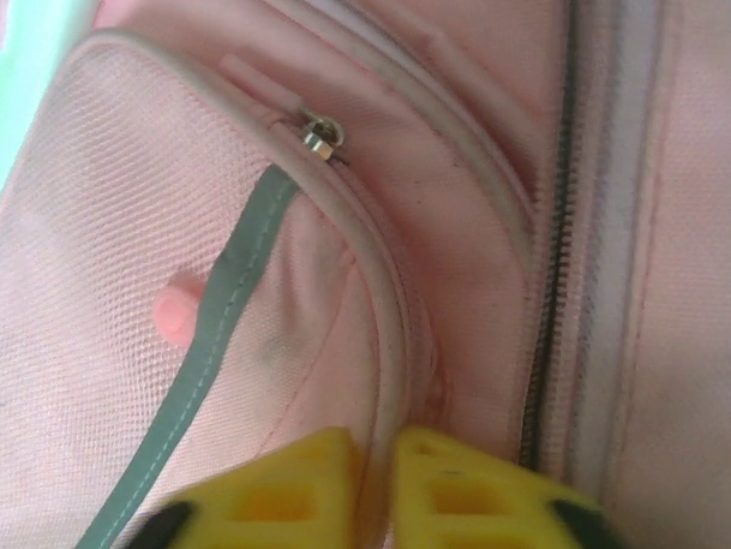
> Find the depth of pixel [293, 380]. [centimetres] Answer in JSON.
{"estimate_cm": 10.3}
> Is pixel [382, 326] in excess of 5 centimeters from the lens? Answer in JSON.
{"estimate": true}
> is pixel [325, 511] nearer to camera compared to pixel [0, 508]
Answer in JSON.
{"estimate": true}
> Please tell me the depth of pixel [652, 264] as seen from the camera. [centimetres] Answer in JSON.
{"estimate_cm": 8.0}
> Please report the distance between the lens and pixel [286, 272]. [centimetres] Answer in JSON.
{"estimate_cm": 10.1}
